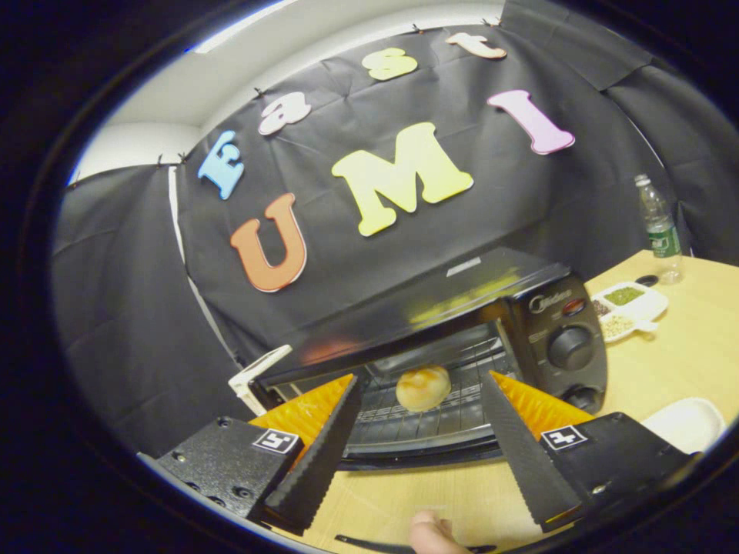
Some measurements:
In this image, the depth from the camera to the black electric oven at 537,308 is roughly 0.136 m.
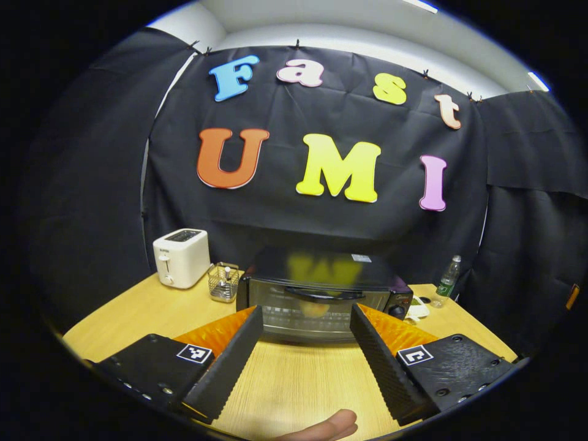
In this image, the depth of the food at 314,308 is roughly 0.310 m.
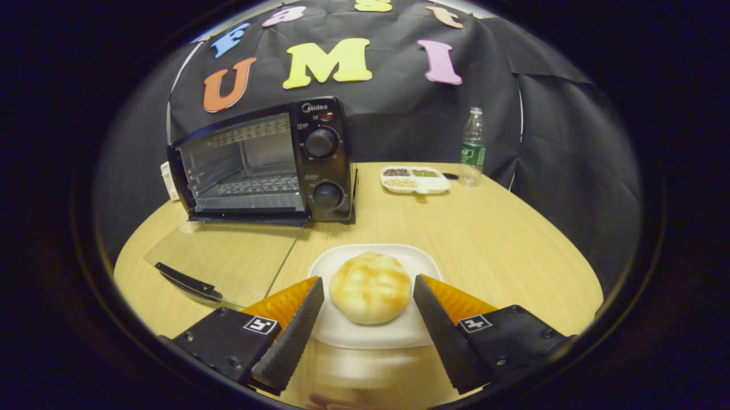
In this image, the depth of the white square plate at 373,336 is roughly 0.118 m.
